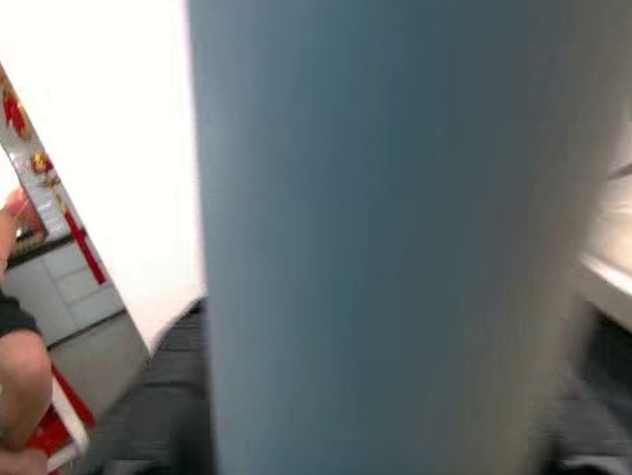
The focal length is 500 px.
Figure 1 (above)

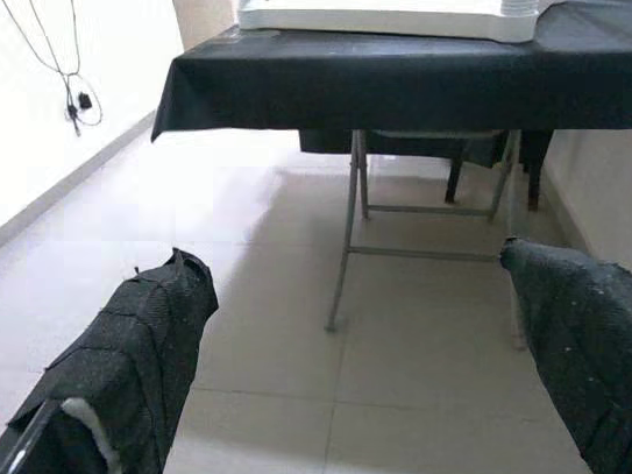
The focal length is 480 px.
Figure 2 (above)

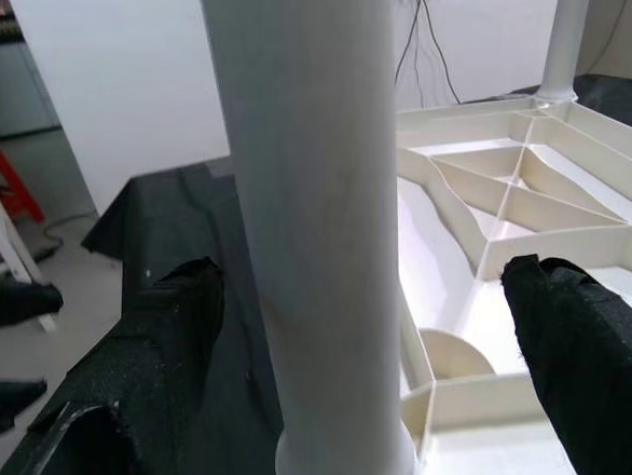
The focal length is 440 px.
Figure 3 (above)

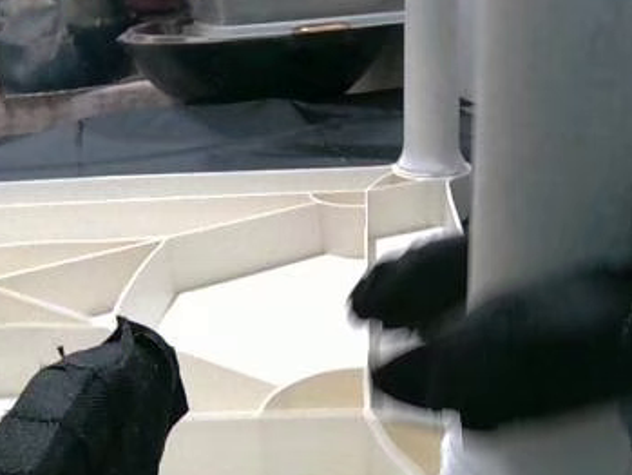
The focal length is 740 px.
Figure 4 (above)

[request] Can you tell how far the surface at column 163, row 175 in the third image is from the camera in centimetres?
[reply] 52.5
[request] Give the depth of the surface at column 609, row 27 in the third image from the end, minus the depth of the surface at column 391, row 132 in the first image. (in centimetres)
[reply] 65.1
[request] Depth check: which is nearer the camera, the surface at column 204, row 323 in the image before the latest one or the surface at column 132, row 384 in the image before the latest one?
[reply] surface at column 132, row 384 in the image before the latest one
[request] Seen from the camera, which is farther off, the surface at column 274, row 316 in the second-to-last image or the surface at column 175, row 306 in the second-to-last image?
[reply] surface at column 274, row 316 in the second-to-last image
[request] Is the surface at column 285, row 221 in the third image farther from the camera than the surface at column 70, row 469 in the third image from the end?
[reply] yes
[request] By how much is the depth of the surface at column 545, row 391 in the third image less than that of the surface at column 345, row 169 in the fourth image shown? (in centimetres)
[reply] 36.7
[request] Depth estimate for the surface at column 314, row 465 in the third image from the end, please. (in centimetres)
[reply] 91.2
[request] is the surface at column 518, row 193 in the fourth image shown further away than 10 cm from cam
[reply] yes
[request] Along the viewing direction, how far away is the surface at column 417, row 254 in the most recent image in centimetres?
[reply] 18.3
